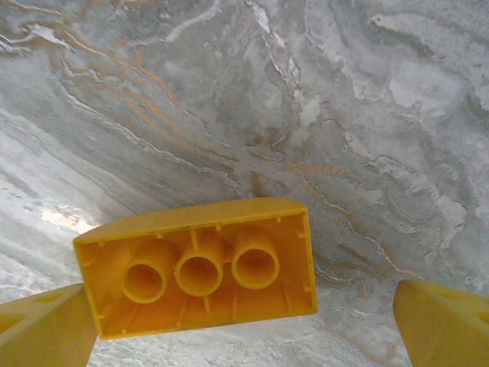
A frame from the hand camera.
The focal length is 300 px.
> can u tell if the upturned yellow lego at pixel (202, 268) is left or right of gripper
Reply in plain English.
I'd say left.
